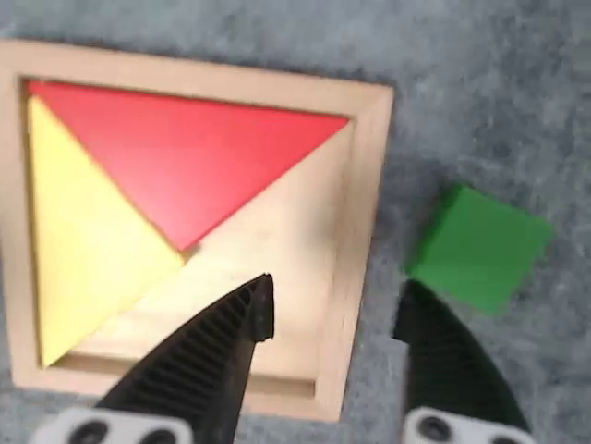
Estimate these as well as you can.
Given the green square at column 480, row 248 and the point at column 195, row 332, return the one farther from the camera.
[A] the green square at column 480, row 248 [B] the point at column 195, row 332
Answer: [A] the green square at column 480, row 248
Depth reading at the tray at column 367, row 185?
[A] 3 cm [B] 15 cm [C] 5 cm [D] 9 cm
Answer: [B] 15 cm
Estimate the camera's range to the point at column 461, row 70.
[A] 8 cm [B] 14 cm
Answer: [B] 14 cm
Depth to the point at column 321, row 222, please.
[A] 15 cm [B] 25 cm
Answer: [A] 15 cm
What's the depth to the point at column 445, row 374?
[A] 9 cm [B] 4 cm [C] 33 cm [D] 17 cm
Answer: [A] 9 cm
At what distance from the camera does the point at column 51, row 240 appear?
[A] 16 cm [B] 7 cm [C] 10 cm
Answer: [A] 16 cm
